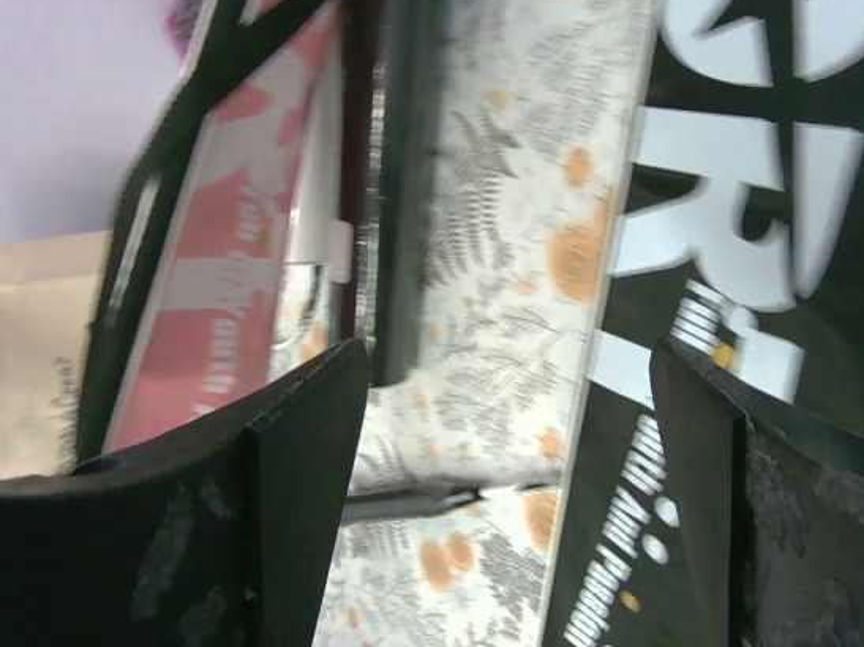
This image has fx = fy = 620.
The pink cover near (x=212, y=306) lies roughly nine inches from the fingertips.
